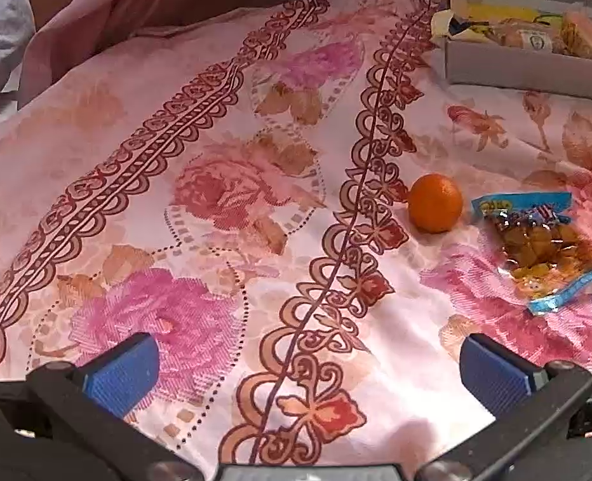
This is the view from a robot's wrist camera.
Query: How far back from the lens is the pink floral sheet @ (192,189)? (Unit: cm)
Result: Approximately 31.4 cm
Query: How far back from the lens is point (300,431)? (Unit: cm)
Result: Approximately 16.5 cm
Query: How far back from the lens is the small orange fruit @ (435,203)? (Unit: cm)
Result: Approximately 27.9 cm
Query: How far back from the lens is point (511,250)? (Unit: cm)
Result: Approximately 26.6 cm
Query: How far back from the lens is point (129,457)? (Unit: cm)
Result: Approximately 6.4 cm
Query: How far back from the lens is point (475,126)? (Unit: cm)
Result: Approximately 32.8 cm
